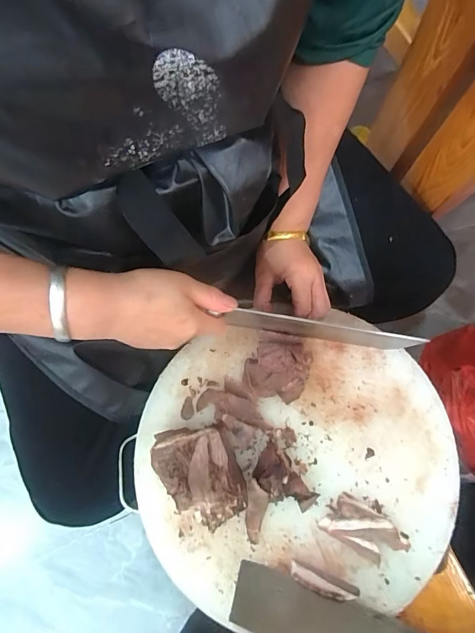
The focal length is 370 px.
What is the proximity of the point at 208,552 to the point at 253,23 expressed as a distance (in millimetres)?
456

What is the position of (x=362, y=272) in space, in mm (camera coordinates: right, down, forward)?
(157, -56, 472)

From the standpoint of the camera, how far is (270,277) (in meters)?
0.419

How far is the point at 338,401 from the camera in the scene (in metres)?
0.442

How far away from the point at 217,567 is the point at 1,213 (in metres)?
0.402

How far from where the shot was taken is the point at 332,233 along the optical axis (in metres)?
0.459

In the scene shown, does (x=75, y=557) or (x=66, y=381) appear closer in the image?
(x=66, y=381)

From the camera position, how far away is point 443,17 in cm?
37.7

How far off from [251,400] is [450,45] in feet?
1.413

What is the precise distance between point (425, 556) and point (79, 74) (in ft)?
1.685

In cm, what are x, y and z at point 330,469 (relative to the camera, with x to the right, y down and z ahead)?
(10.5, 17.3, 42.4)

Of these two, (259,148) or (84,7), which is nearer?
(84,7)

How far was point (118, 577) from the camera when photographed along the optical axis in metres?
0.799

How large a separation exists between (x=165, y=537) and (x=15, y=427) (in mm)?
209

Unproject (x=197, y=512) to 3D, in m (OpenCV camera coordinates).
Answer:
(-0.041, 0.201, 0.383)

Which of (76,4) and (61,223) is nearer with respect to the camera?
(76,4)

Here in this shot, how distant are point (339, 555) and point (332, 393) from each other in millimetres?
171

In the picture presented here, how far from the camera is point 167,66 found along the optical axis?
15.2 cm

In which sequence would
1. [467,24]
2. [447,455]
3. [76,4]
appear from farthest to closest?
[447,455], [467,24], [76,4]

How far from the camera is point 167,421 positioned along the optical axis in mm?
432

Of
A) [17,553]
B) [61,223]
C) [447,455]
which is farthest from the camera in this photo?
[17,553]

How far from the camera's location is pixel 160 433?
1.357 feet

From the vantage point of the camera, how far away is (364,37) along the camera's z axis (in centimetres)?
27.9
